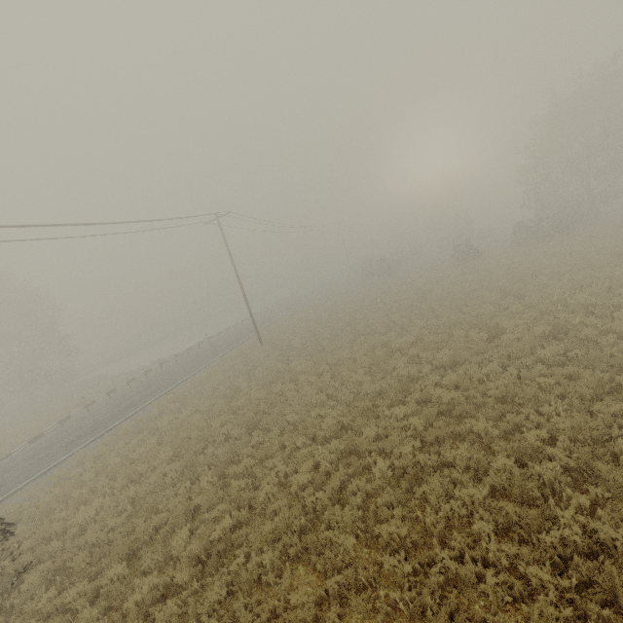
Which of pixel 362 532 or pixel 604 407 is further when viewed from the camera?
pixel 604 407

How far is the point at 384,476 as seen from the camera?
823cm

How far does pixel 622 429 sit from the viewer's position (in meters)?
7.05

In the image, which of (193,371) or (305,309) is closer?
(193,371)

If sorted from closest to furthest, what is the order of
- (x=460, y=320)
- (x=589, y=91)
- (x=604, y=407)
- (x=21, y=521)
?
(x=604, y=407), (x=21, y=521), (x=460, y=320), (x=589, y=91)

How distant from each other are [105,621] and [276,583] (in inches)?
152

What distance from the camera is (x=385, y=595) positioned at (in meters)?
5.65

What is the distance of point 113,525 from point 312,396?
25.9 ft

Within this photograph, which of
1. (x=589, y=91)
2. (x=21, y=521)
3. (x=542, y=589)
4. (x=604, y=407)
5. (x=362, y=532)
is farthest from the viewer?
(x=589, y=91)

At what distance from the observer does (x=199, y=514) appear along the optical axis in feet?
30.9

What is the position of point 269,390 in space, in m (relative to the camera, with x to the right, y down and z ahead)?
(-2.27, 4.25, 16.70)

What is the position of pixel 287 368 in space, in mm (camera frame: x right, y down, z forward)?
(-1465, 3499, 19141)

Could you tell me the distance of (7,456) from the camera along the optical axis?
802 inches

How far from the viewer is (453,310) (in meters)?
19.9

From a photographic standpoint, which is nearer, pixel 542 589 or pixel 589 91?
pixel 542 589

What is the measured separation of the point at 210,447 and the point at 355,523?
25.3ft

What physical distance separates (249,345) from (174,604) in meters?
25.1

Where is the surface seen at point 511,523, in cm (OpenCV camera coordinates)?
(385, 407, 599)

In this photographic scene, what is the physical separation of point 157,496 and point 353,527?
24.1 ft

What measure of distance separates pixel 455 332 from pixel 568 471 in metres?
9.99

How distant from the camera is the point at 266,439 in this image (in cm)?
1196

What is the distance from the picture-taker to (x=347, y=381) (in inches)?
578
